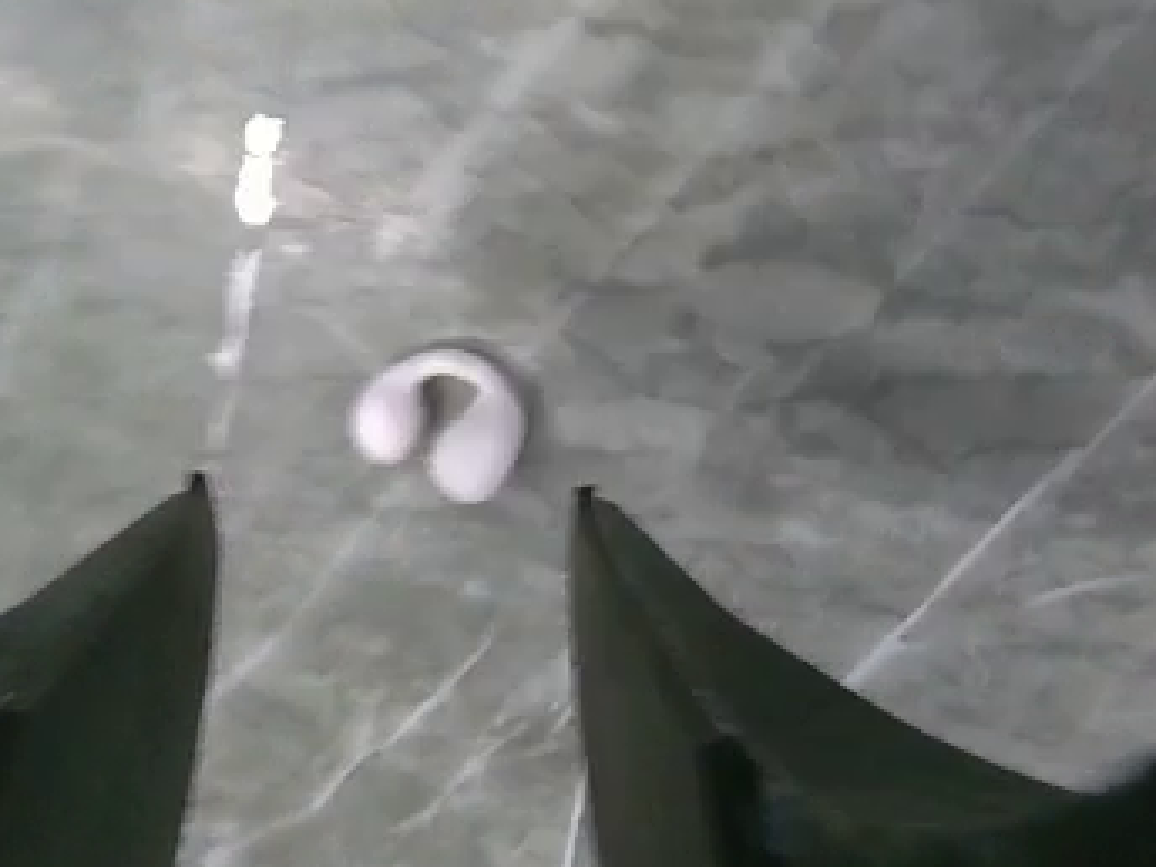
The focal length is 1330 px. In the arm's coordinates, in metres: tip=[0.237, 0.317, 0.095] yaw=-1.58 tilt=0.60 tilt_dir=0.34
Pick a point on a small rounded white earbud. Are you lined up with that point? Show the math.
Small rounded white earbud: pixel (472, 458)
Where the gripper would land if it went straight down: (509, 336)
Offset right in the image ≈ -0.006 m
Offset up in the image ≈ -0.022 m
Image right, in the arm's axes = (cos(yaw), sin(yaw)) = (cos(-1.58), sin(-1.58)) = (-0.009, -1.000)
Image up, in the arm's axes = (-sin(yaw), cos(yaw)) = (1.000, -0.009)
Move = offset right * image right + offset up * image up = -0.006 * (-0.009, -1.000) + (-0.022) * (1.000, -0.009) = (-0.022, 0.006) m
Target = tip + move = (0.237, 0.317) + (-0.022, 0.006) = (0.215, 0.323) m
Length of the move = sqrt((-0.022)^2 + 0.006^2) = 0.023 m
Lined up (within 0.02 m)? 0.023 >= 0.02, so no
